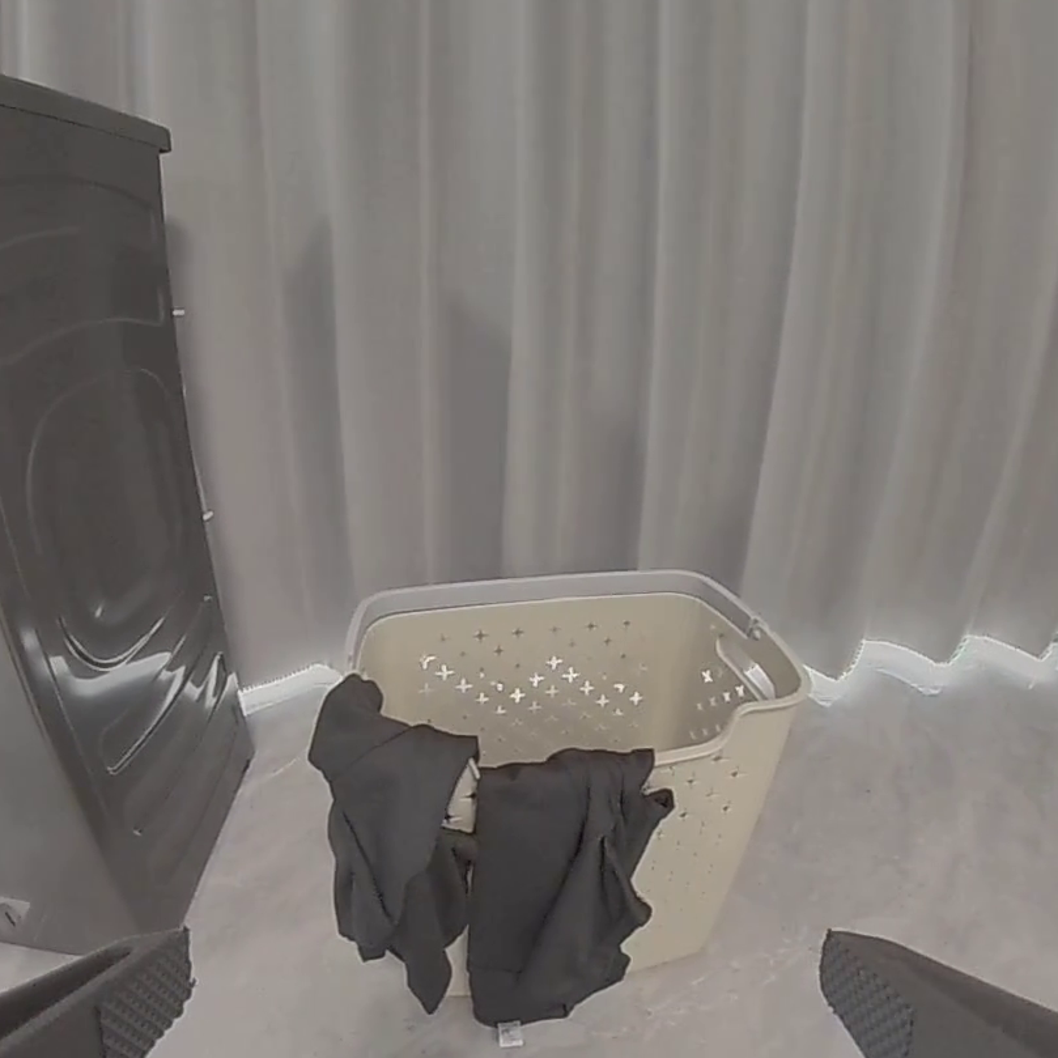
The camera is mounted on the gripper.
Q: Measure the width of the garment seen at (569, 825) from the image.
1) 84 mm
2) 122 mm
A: 2)
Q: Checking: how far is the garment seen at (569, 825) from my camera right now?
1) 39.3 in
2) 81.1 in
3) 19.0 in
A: 3)
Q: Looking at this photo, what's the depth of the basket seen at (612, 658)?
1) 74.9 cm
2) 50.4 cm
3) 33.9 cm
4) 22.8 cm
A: 1)
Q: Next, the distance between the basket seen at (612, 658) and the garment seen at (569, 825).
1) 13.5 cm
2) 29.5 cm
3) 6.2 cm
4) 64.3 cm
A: 2)
